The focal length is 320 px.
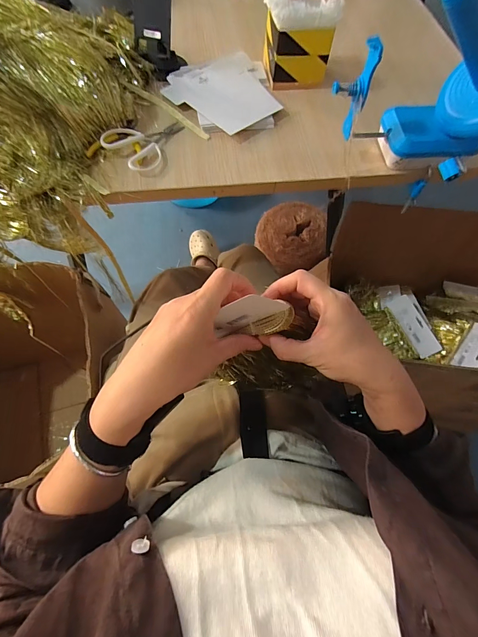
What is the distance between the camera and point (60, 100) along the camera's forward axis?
0.48 m

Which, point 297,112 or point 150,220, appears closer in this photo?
point 297,112

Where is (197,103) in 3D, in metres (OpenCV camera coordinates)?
(-0.076, -0.395, 0.587)

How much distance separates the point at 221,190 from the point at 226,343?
325mm

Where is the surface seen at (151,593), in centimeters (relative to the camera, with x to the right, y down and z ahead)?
(-5.2, 16.1, 18.7)

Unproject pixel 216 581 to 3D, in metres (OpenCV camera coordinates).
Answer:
(-0.014, 0.165, 0.200)

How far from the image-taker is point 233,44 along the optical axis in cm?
68.6

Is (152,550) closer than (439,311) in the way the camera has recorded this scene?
Yes

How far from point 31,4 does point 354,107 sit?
0.56m

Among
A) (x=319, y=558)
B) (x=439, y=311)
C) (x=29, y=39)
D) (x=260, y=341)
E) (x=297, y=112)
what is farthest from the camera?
(x=439, y=311)

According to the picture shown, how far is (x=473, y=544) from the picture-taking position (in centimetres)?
22.3

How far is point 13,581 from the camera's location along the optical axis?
0.26 metres

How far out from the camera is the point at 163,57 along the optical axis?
23.47 inches

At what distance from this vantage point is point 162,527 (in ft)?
0.86

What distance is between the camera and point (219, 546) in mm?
219

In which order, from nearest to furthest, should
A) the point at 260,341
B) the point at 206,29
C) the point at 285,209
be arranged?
the point at 260,341 → the point at 206,29 → the point at 285,209

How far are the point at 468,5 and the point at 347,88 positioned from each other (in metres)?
0.14

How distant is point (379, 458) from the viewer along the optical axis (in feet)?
0.80

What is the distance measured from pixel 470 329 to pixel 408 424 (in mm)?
669

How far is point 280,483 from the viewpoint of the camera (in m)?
0.29

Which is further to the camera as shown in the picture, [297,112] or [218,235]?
[218,235]

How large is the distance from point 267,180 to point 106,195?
256 mm

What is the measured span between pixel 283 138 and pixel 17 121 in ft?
1.36
